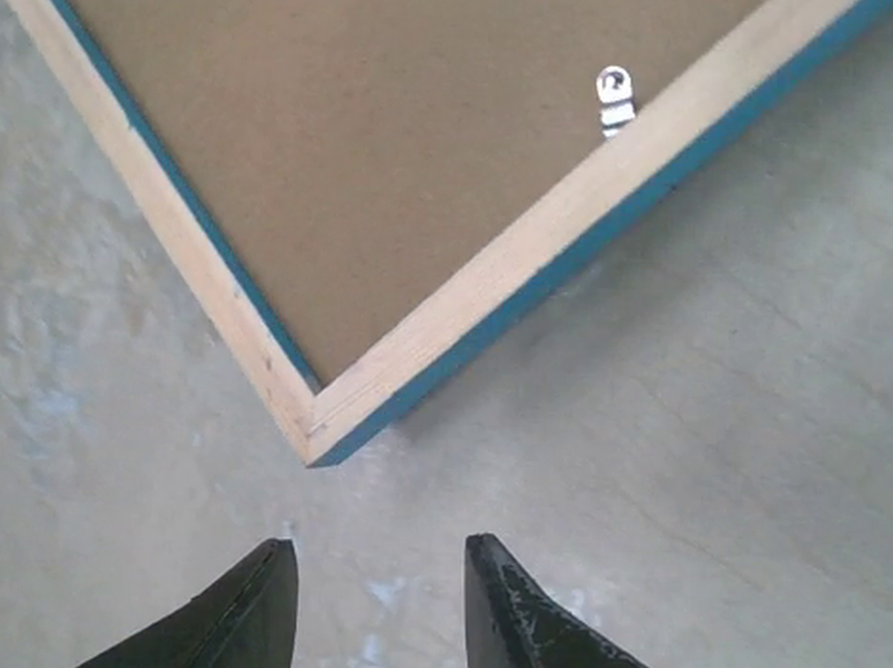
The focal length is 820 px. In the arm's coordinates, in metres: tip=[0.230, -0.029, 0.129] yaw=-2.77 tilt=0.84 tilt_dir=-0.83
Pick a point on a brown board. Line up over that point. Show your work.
Brown board: pixel (363, 90)
Where the gripper would land: (536, 480)
Gap right in the picture ≈ -0.047 m
Gap up in the picture ≈ 0.117 m
Picture right, in the arm's axes = (cos(yaw), sin(yaw)) = (cos(-2.77), sin(-2.77)) = (-0.932, -0.363)
Picture up, in the arm's axes = (-sin(yaw), cos(yaw)) = (0.363, -0.932)
Move = gap right · picture right + gap up · picture up = -0.047 · (-0.932, -0.363) + 0.117 · (0.363, -0.932) = (0.086, -0.092) m
Target = tip + move = (0.230, -0.029) + (0.086, -0.092) = (0.316, -0.121) m
Length of the move = √(0.086² + (-0.092)²) = 0.126 m
Lined up before the move (within 0.02 m)? 0.126 ≥ 0.02, so no
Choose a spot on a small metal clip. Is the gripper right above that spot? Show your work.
Small metal clip: pixel (616, 92)
Where the gripper would land: (536, 480)
Gap right in the picture ≈ 0.026 m
Gap up in the picture ≈ 0.109 m
Picture right, in the arm's axes = (cos(yaw), sin(yaw)) = (cos(-2.77), sin(-2.77)) = (-0.932, -0.363)
Picture up, in the arm's axes = (-sin(yaw), cos(yaw)) = (0.363, -0.932)
Move = gap right · picture right + gap up · picture up = 0.026 · (-0.932, -0.363) + 0.109 · (0.363, -0.932) = (0.015, -0.111) m
Target = tip + move = (0.230, -0.029) + (0.015, -0.111) = (0.245, -0.140) m
Length of the move = √(0.015² + (-0.111)²) = 0.112 m
Lined up (within 0.02 m)? 0.112 ≥ 0.02, so no
